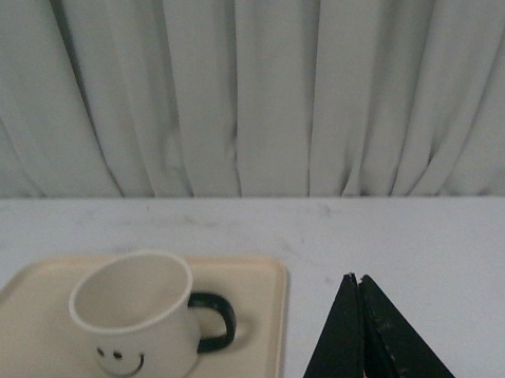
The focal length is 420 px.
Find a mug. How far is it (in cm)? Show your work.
Position in the image: (132, 305)
Opposite edges: (113, 261), (187, 372)
Apparent span = √((187 - 113)² + (372 - 261)²) = 133 px
Actual span ≈ 11.6 cm
Distance = focal length · actual span / apparent span = 420 · 11.6 / 133 = 36.6 cm
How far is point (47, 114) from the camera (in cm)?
53.0
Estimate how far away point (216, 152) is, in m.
0.567
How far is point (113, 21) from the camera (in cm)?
44.7
